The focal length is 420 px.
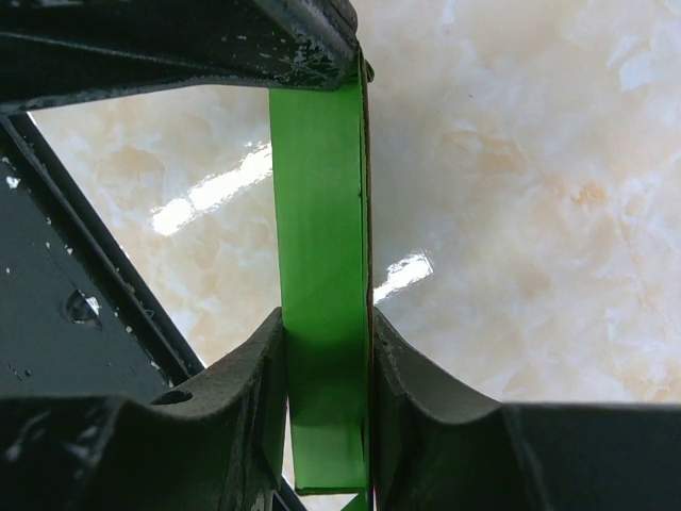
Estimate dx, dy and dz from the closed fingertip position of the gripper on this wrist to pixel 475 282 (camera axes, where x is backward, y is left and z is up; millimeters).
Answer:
(-57, -70, 8)

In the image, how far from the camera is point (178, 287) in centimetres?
20.7

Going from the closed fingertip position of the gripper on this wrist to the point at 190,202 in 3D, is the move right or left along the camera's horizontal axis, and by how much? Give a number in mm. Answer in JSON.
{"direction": "left", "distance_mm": 67}

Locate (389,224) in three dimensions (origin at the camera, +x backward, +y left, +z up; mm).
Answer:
(-198, -23, 17)

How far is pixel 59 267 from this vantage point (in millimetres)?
202

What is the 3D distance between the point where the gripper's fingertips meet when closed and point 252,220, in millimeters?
73

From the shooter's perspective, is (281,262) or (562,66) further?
(562,66)

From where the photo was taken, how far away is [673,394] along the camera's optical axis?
8.75 inches

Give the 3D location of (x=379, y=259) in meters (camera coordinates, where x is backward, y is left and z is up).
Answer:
(-0.203, -0.019, 0.000)

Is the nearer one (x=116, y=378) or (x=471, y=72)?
(x=471, y=72)

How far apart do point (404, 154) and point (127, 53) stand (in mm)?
134

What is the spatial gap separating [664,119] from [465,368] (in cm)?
14.8

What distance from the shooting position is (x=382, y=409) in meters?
0.089

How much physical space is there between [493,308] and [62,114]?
8.75 inches

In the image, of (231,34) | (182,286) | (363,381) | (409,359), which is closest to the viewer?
(231,34)

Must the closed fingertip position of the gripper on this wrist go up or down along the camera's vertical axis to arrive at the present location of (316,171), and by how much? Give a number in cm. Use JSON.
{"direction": "up", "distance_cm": 4.2}

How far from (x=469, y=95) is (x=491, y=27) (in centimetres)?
2.8

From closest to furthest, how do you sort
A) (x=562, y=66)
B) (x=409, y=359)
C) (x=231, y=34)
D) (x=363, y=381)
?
(x=231, y=34) < (x=409, y=359) < (x=363, y=381) < (x=562, y=66)

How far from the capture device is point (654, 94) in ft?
0.600

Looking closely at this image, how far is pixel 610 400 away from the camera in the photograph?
0.223 metres

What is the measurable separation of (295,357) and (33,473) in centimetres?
9.2

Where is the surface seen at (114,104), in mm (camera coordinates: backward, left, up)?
(-184, 101, 69)

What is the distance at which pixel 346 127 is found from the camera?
0.325ft

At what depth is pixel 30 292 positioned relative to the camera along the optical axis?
0.666ft

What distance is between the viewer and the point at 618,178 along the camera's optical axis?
0.192 metres

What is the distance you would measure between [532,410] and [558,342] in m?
0.207

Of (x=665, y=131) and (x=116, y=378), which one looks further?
(x=116, y=378)
